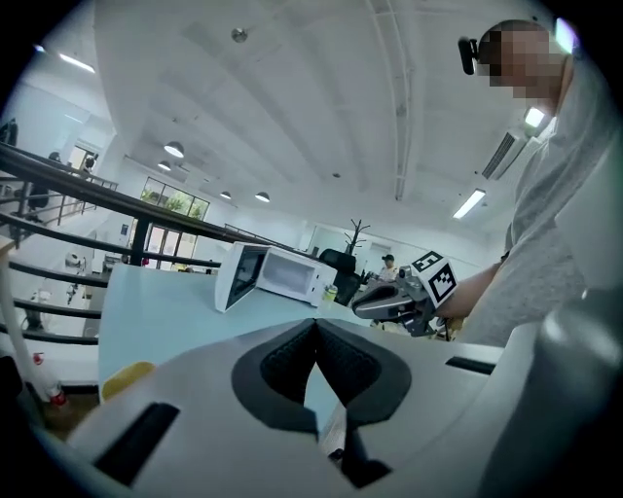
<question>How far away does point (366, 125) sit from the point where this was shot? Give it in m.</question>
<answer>I'd estimate 2.312 m.</answer>
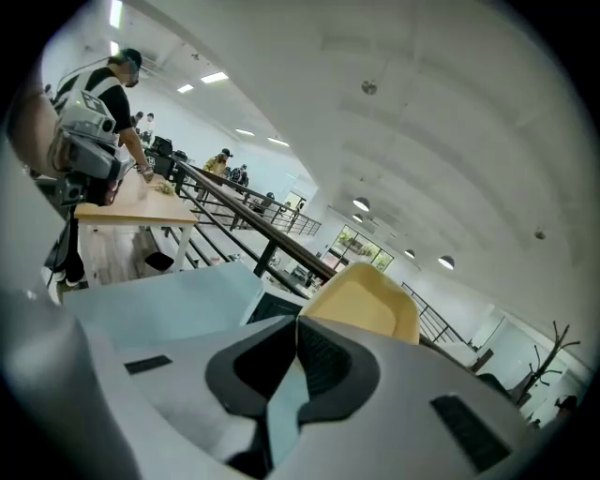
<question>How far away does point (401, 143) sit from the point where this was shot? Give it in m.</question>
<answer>I'd estimate 2.368 m.</answer>
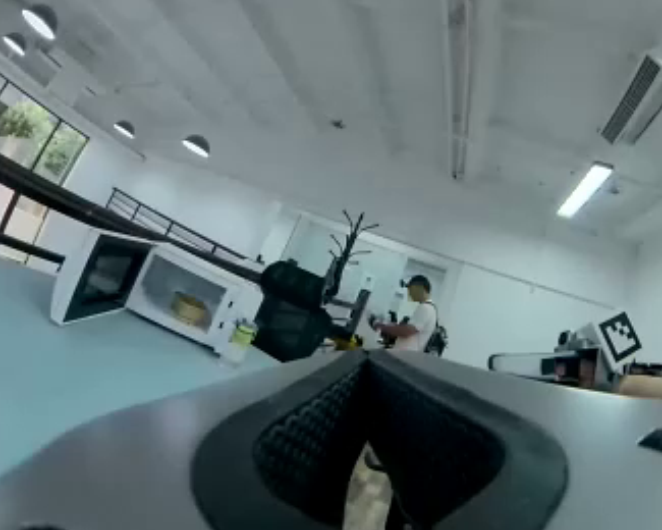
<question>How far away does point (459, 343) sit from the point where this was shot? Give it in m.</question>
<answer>I'd estimate 4.332 m.</answer>
